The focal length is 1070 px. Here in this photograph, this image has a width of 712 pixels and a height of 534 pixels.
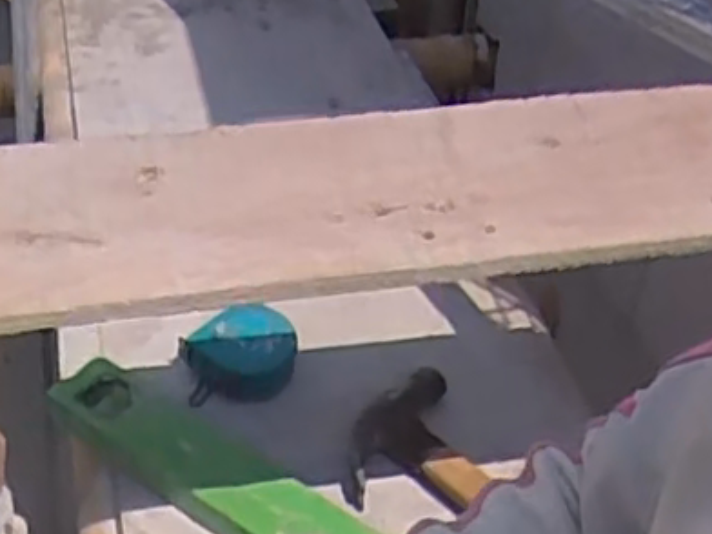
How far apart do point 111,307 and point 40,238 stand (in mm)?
62

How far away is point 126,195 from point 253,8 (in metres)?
0.87

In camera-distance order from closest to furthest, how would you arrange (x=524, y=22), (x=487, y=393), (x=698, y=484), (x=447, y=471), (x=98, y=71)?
(x=698, y=484) < (x=447, y=471) < (x=487, y=393) < (x=98, y=71) < (x=524, y=22)

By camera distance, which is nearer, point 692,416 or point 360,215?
point 692,416

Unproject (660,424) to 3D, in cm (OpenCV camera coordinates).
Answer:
(11.8, 6.0, 41.9)

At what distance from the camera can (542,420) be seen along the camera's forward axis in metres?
1.04

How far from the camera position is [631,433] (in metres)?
0.43

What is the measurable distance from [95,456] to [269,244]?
0.36 m

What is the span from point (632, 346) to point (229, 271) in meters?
0.79

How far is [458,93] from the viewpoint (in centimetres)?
144.9

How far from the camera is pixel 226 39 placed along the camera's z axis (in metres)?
1.31

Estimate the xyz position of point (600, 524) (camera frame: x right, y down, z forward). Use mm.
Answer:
(96, 101, 428)

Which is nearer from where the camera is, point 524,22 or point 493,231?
point 493,231

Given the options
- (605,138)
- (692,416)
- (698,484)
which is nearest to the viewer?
(698,484)

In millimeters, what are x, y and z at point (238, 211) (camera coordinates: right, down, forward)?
(-60, -28, 548)

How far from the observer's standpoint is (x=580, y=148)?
23.97 inches

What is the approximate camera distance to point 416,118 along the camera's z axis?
61.6cm

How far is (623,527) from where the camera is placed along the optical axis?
0.42 meters

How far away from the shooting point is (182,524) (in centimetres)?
78.8

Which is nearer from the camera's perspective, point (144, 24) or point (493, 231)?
point (493, 231)

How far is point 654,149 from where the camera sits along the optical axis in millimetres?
611

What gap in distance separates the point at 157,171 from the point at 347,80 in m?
0.75

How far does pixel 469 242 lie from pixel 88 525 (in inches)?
16.98
